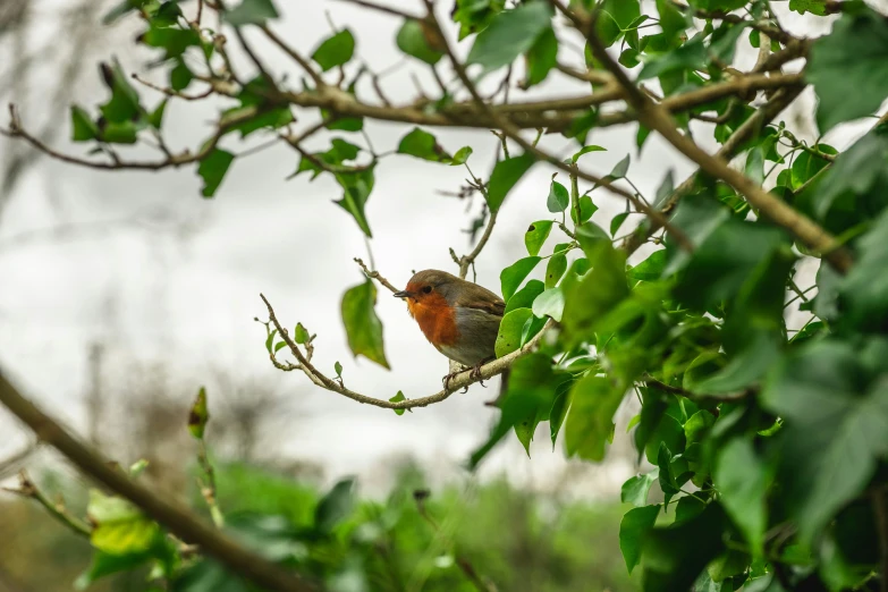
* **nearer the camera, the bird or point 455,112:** Point 455,112.
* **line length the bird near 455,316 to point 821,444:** 59.0 cm.
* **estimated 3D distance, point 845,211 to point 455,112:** 13.4 cm.
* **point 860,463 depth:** 36.5 cm.
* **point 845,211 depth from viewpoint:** 41.3 cm.
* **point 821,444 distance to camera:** 36.9 cm.
